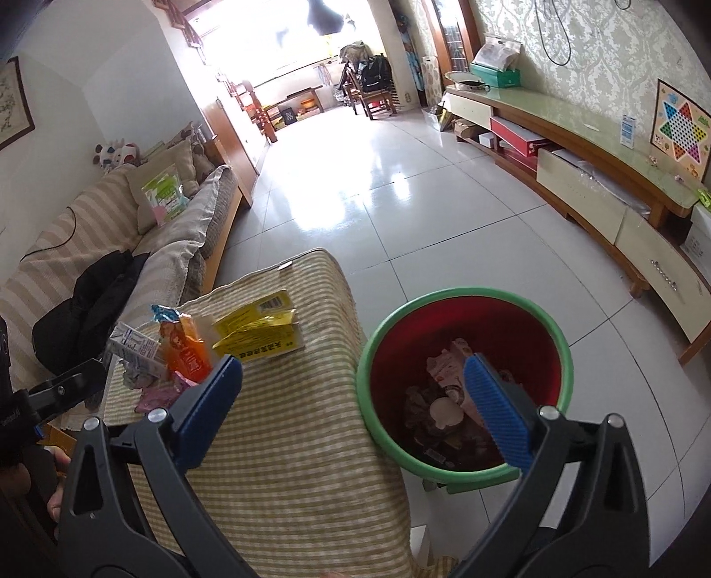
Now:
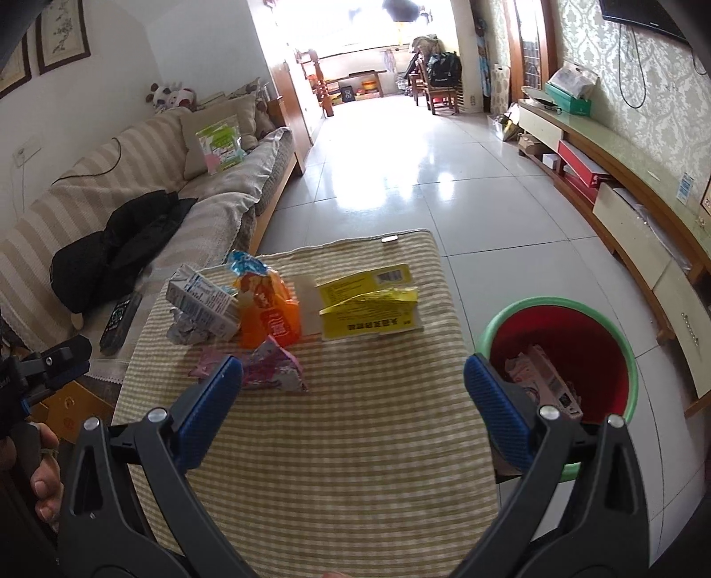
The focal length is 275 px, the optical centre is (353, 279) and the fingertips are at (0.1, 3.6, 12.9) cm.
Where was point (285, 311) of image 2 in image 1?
[197, 349]
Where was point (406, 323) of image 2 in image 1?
[289, 344]
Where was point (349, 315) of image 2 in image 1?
[237, 345]
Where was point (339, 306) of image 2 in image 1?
[227, 339]
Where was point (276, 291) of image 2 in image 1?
[187, 333]
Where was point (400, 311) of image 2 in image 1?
[282, 334]
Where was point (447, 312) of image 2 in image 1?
[327, 327]
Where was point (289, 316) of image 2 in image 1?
[200, 352]
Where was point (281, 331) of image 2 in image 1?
[195, 366]
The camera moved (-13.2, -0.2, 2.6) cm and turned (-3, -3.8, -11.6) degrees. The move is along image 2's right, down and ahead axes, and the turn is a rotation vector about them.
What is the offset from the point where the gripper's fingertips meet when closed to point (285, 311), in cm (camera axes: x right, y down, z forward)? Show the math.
In image 1: (197, 349)
Lens distortion: too large to triangulate
Depth by eye ≈ 32.8 cm
Right of the camera ≈ -8.3 cm
Down from the camera ≈ 4.0 cm
Offset = (right, down, depth) - fingertips = (-8.3, 4.0, 32.8) - (0.1, 3.6, 12.9) = (-8.4, 0.4, 19.9) cm
Between the fingers? no
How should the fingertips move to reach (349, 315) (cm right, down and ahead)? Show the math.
In image 1: (237, 345)
Lens distortion: too large to triangulate
Depth by eye ≈ 30.1 cm
Right of the camera = (x - centre x) * depth / focal length = (349 - 353) * 30.1 / 275 = -0.4 cm
Down from the camera = (y - centre y) * depth / focal length = (315 - 279) * 30.1 / 275 = 3.9 cm
Offset = (right, down, depth) - fingertips = (-0.4, 3.9, 30.1) - (0.1, 3.6, 12.9) = (-0.5, 0.3, 17.2) cm
Between the fingers? no
